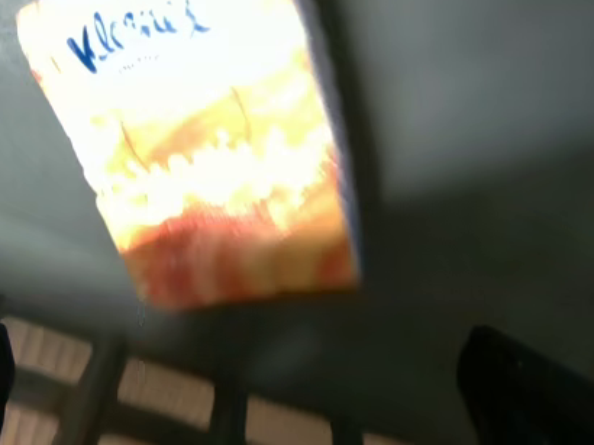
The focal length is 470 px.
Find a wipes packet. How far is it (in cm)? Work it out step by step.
Pixel: (168, 45)
Edge pixels: (83, 167), (323, 102)
Size in the image = sqrt((323 - 83)**2 + (167 - 102)**2) = 249 px
Physical size ~ 5.1 cm
Distance = focal length * physical size / size in the image = 470 * 5.1 / 249 = 9.6 cm
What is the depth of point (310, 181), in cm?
9.7
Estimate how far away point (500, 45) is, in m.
0.10
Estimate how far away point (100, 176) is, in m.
0.10
